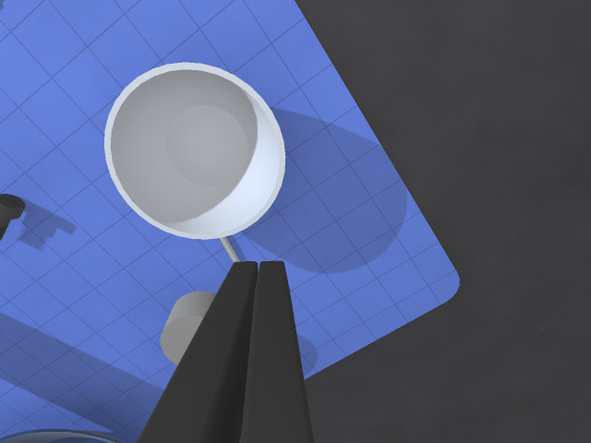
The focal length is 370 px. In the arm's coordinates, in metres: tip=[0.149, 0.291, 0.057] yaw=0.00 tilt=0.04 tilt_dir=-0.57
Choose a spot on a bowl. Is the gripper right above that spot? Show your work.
Bowl: pixel (195, 150)
Spot straight below the gripper: (267, 208)
Error right in the image ≈ -0.042 m
Error up in the image ≈ 0.025 m
Image right, in the arm's axes = (cos(yaw), sin(yaw)) = (cos(0.00), sin(0.00)) = (1.000, 0.000)
Image up, in the arm's axes = (-sin(yaw), cos(yaw)) = (0.000, 1.000)
Move = error right · image right + error up · image up = -0.042 · (1.000, 0.000) + 0.025 · (0.000, 1.000) = (-0.042, 0.025) m
Target = tip + move = (0.149, 0.291) + (-0.042, 0.025) = (0.107, 0.316) m
Length of the move = √((-0.042)² + 0.025²) = 0.049 m
Lined up (within 0.02 m)? 0.049 ≥ 0.02, so no
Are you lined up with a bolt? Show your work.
Bolt: pixel (9, 210)
Spot straight below the gripper: (267, 208)
Error right in the image ≈ -0.148 m
Error up in the image ≈ -0.004 m
Image right, in the arm's axes = (cos(yaw), sin(yaw)) = (cos(0.00), sin(0.00)) = (1.000, 0.000)
Image up, in the arm's axes = (-sin(yaw), cos(yaw)) = (0.000, 1.000)
Move = error right · image right + error up · image up = -0.148 · (1.000, 0.000) + (-0.004) · (0.000, 1.000) = (-0.148, -0.004) m
Target = tip + move = (0.149, 0.291) + (-0.148, -0.004) = (0.001, 0.287) m
Length of the move = √((-0.148)² + (-0.004)²) = 0.148 m
Lined up (within 0.02 m)? 0.148 ≥ 0.02, so no
